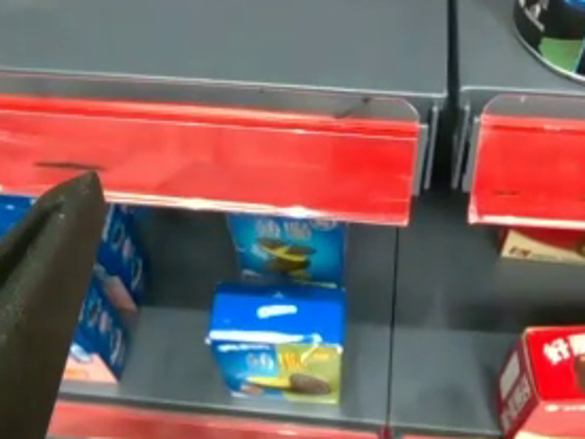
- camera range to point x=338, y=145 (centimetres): 25.3
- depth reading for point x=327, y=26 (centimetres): 26.8
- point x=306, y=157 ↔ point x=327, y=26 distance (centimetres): 5.4
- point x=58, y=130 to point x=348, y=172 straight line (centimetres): 10.9
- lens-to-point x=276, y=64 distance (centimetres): 25.8
